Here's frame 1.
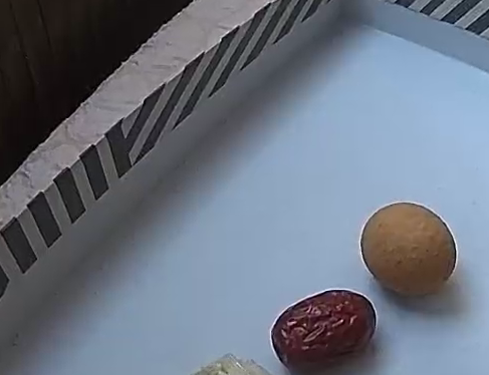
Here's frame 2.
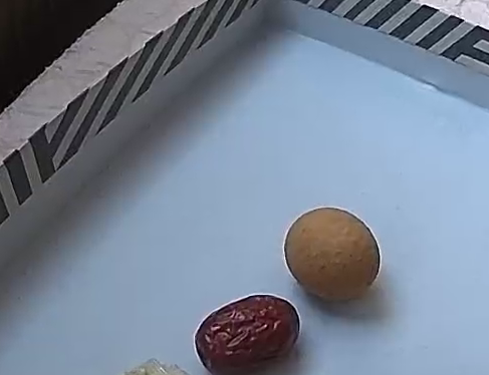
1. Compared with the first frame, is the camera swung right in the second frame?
yes
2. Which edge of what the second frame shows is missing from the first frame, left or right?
right
